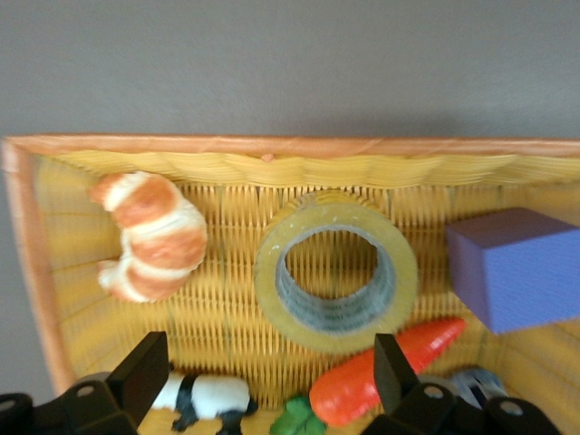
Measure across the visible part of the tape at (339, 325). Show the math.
Real size ≈ 11.1 cm
Opposite edges: (260, 248), (414, 299)
Size in the image = √((414 - 260)² + (299 - 248)²) = 162 px
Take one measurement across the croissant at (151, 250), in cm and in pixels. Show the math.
Real size ≈ 9.2 cm
Opposite edges: (144, 172), (157, 299)
Size in the image = √((157 - 144)² + (299 - 172)²) = 128 px
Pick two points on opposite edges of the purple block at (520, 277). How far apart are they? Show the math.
Real size ≈ 8.5 cm
Opposite edges: (506, 210), (530, 325)
Size in the image = √((530 - 506)² + (325 - 210)²) = 117 px
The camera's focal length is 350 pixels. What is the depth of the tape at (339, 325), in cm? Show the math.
Depth = focal length × real size / size in the image = 350 × 11.1 / 162 = 24.0 cm
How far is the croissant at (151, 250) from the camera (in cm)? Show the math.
Depth = focal length × real size / size in the image = 350 × 9.2 / 128 = 25.2 cm
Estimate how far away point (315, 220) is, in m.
0.22
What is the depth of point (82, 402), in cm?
9.9
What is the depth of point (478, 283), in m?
0.23
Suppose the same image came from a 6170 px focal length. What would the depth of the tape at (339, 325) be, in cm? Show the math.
Depth = focal length × real size / size in the image = 6170 × 11.1 / 162 = 422.8 cm
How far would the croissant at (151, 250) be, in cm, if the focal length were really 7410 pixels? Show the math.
Depth = focal length × real size / size in the image = 7410 × 9.2 / 128 = 532.6 cm
